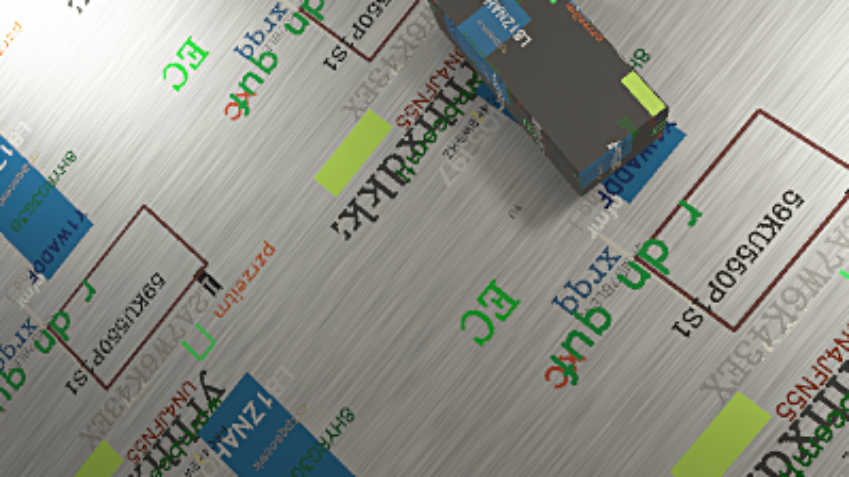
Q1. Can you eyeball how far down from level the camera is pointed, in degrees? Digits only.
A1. 71

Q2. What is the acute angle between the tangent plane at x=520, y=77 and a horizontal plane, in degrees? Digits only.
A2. 0

